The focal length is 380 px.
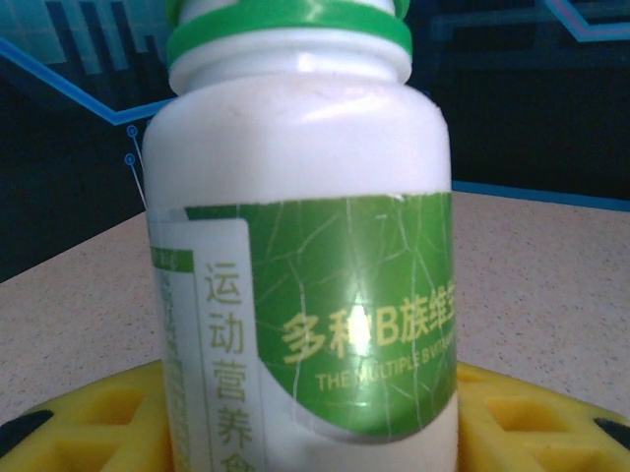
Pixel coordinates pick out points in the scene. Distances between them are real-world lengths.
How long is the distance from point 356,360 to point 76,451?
1.80 inches

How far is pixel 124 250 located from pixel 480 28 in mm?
578

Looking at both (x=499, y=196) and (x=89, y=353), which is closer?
(x=89, y=353)

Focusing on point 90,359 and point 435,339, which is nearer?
point 435,339

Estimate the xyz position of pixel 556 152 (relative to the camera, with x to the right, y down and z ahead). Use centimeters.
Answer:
(35.2, -12.0, 55.3)

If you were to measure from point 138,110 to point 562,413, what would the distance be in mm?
645

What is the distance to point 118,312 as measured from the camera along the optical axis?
1.291 ft

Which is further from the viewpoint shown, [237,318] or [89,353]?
[89,353]

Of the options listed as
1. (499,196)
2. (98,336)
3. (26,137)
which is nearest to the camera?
(98,336)

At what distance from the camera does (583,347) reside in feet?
0.997

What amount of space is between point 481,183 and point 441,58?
0.207m

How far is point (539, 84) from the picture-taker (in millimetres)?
525

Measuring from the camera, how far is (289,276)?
0.049 metres

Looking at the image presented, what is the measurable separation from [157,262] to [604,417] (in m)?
0.077

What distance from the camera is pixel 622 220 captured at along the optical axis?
0.473m

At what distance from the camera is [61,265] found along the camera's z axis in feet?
1.598

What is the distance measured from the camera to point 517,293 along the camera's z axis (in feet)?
1.210

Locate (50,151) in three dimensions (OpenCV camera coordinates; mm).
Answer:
(-339, -107, 487)

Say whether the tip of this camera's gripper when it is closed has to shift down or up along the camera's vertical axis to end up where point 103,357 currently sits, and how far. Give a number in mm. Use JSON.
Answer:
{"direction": "down", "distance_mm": 75}

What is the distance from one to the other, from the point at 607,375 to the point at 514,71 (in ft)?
1.393

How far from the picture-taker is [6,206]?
455 mm

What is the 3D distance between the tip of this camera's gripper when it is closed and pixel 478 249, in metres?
0.398

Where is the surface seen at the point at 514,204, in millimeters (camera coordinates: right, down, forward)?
(281, -44, 536)

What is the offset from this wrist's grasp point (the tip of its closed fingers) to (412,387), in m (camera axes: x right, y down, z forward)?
(0.013, -0.012, -0.038)

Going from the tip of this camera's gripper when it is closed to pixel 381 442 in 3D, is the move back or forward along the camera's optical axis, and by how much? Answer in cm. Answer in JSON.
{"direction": "back", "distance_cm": 3.9}

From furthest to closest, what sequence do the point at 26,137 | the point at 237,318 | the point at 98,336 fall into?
the point at 26,137 > the point at 98,336 > the point at 237,318

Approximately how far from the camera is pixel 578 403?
6.7cm
